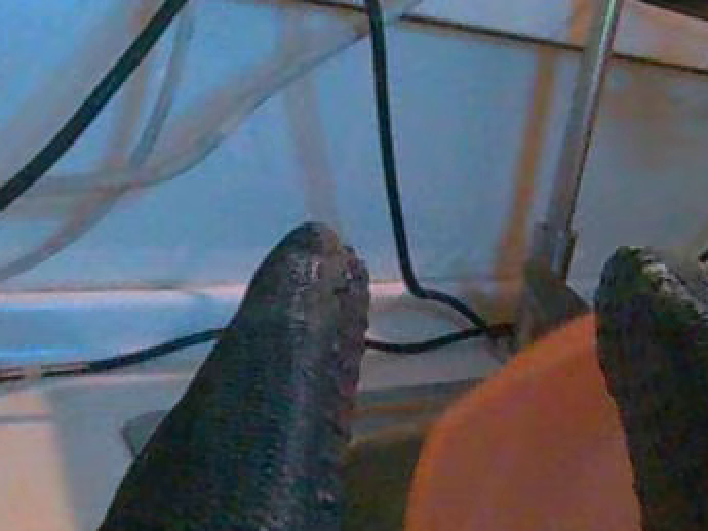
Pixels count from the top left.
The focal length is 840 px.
Question: Where along the depth axis is the spot at pixel x=546, y=87, counting from the camera? (Unit: cm) Reply in plain English.
Answer: Along the camera's viewing axis, the spot at pixel x=546, y=87 is 52.7 centimeters out.

Question: Please report the distance between the lens and the tap at x=596, y=74. (Unit: cm) Reply in plain English.
Answer: From the lens, the tap at x=596, y=74 is about 46.8 centimeters away.

Question: How far is the spot at pixel x=637, y=296 to the tap at x=596, y=74? (Unit: cm) Reply in plain English.
Answer: A string stretched from the spot at pixel x=637, y=296 to the tap at x=596, y=74 would measure 41.2 centimeters.

Question: What's the distance from my viewpoint to the spot at pixel x=637, y=296? (Unit: cm) Reply in plain English.
Answer: The distance between the lens and the spot at pixel x=637, y=296 is 8.7 centimeters.

Question: how much further is the spot at pixel x=563, y=261 than the spot at pixel x=89, y=197 from the cam
(Unit: cm) Reply in plain English.
Answer: Depth-wise, the spot at pixel x=563, y=261 exceeds the spot at pixel x=89, y=197 by 8.4 centimeters.

